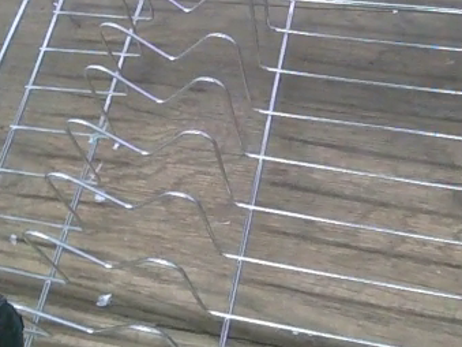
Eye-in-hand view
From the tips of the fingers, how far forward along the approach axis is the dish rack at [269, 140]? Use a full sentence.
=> The fingertips would come level with the dish rack at [269, 140] after a forward move of 24.6cm.
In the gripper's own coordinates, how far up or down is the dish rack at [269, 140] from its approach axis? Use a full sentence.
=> The TCP, moving up or down in the tool frame to center on the dish rack at [269, 140], needs to go 7.9cm down.
